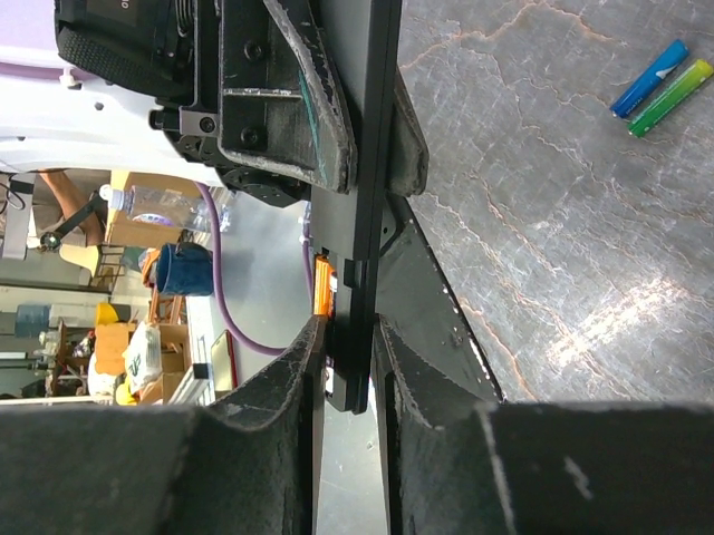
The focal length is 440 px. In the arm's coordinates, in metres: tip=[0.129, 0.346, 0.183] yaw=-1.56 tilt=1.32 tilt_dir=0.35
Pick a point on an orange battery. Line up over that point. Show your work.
Orange battery: pixel (324, 288)
Spot straight below the gripper: (348, 321)
Error right in the image: about 0.003 m
Error up in the image: about 0.009 m
Image right, in the arm's axes = (cos(yaw), sin(yaw)) = (cos(-1.56), sin(-1.56)) = (0.011, -1.000)
Image up, in the arm's axes = (-sin(yaw), cos(yaw)) = (1.000, 0.011)
Move = error right * image right + error up * image up = 0.003 * (0.011, -1.000) + 0.009 * (1.000, 0.011) = (0.009, -0.003) m
New position = tip + move = (0.129, 0.346) + (0.009, -0.003) = (0.138, 0.343) m
Distance to move = sqrt(0.009^2 + (-0.003)^2) = 0.009 m
Already lined up (within 0.02 m)? 0.009 < 0.02, so yes
